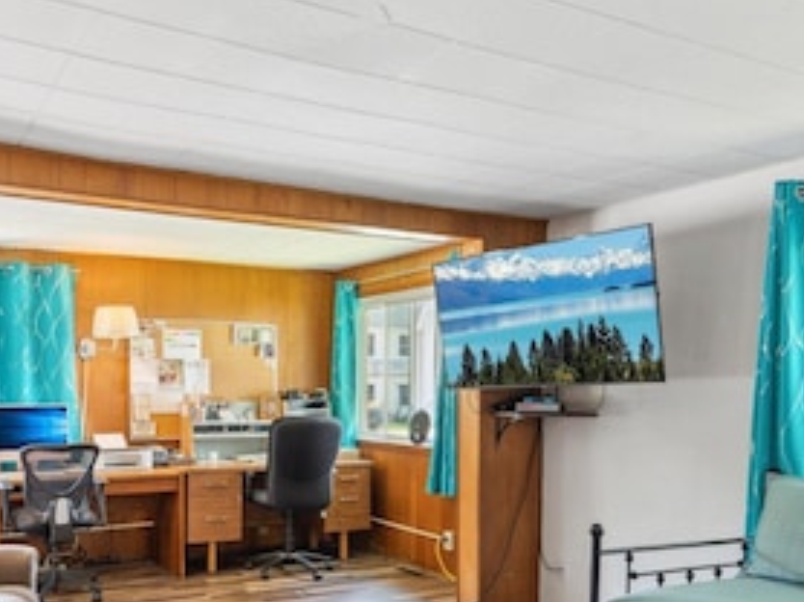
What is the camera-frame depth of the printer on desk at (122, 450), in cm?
557.8
